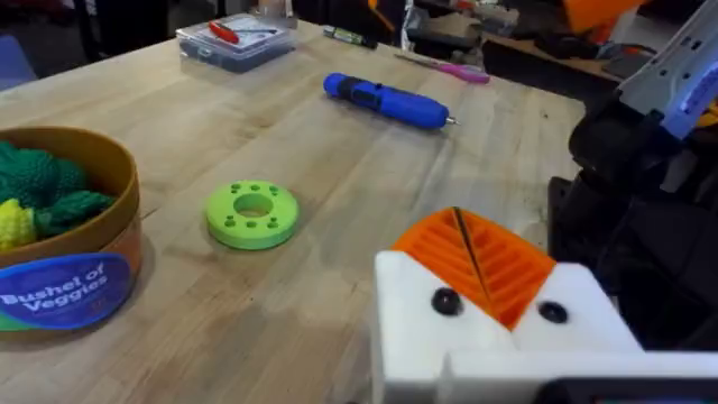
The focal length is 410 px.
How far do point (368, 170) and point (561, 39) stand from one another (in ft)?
5.445

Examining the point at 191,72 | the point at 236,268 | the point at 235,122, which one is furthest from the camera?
the point at 191,72

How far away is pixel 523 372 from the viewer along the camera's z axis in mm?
86

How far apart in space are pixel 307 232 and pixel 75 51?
2890 millimetres

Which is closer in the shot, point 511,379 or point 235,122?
point 511,379

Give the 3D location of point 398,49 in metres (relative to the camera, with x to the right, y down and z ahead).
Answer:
(0.099, -0.360, 0.942)

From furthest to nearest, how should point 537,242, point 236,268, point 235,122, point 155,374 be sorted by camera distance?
point 235,122, point 537,242, point 236,268, point 155,374

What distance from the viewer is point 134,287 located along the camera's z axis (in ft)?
1.071

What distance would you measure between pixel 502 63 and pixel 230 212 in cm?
169.9

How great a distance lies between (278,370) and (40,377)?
150 millimetres

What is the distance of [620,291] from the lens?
425mm

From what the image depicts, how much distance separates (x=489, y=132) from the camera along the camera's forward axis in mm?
669

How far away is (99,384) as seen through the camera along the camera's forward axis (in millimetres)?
265

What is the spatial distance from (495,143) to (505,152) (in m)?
0.027

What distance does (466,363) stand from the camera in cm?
8.7

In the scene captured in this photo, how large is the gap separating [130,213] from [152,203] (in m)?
0.142

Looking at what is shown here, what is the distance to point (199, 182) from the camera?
0.447 m

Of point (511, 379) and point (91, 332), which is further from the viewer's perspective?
point (91, 332)

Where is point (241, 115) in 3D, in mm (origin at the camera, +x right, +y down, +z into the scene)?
(-162, -130, 582)

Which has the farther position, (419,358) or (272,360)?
(272,360)

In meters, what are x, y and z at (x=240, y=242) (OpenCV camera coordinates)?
(-0.104, 0.033, 0.367)

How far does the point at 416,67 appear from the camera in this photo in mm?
864

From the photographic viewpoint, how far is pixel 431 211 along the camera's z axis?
1.551 ft
